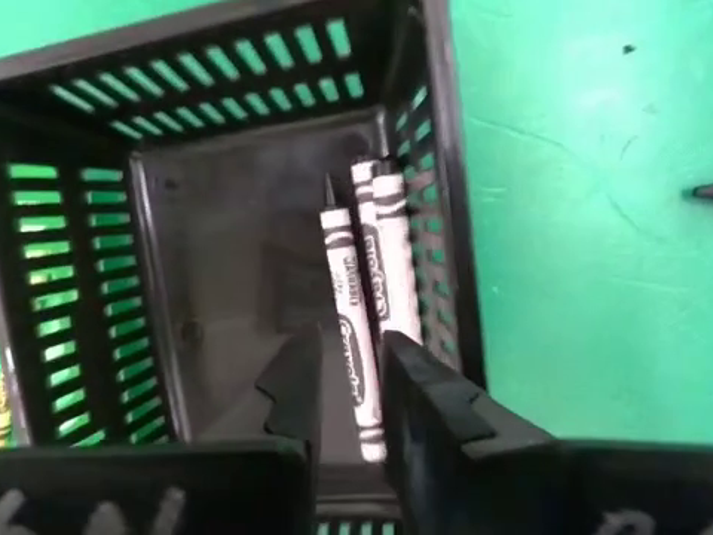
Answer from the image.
(1) I want to point straight at the black basket at column 49, row 193. In my camera view, up or down?
Solution: up
(2) sideways offset the black basket at column 49, row 193 vs gripper
Measure in m.
Solution: left by 0.079
(3) If we only count the gripper's forward direction, how far is the white-wrapped black crayon at column 349, row 321 from the fingertips, in m?
Solution: 0.028
(4) The black basket at column 49, row 193: how far in front of the fingers, along the direction the hand points, in m?
Solution: 0.032
